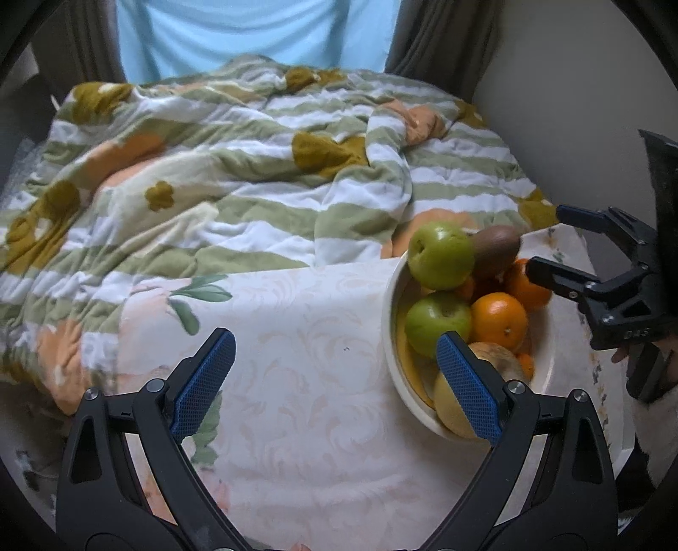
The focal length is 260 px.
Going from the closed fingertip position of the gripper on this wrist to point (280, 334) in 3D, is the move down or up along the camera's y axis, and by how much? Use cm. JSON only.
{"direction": "down", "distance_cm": 2.6}

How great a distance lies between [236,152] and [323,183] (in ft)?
0.67

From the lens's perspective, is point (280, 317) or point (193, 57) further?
point (193, 57)

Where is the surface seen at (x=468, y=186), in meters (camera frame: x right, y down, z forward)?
(0.338, -0.188, 0.598)

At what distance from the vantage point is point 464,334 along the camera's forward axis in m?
0.17

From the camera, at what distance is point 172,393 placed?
6.3 centimetres

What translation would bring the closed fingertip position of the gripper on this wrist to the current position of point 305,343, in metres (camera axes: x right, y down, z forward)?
(-0.025, 0.032, 0.069)

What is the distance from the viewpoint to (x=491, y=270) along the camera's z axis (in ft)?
0.66

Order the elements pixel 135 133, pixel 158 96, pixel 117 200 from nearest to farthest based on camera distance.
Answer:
pixel 117 200
pixel 135 133
pixel 158 96

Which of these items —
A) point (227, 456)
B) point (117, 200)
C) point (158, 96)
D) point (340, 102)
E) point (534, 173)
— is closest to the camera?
point (227, 456)

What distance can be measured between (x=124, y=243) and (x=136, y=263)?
58 millimetres

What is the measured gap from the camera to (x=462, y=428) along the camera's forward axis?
0.13m

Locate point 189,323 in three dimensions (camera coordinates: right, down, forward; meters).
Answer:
(-0.125, 0.054, 0.191)

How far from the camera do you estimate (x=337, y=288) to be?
232 mm

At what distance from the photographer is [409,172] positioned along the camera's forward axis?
0.58m

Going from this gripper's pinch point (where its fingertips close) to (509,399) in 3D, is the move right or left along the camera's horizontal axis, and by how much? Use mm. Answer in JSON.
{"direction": "right", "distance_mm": 56}

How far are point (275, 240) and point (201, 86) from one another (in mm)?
562

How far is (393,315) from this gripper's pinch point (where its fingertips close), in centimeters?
7.5

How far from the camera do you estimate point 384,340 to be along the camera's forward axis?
6.90 inches

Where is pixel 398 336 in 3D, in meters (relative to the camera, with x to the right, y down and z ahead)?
(0.050, 0.063, 0.204)

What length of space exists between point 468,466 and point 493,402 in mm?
179

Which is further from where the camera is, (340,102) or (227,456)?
(340,102)

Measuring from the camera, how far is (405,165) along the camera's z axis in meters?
0.56

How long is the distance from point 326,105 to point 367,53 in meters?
0.68

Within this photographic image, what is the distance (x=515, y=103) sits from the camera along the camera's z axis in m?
0.76

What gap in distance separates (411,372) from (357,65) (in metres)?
1.38

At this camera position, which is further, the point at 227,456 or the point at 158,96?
the point at 158,96
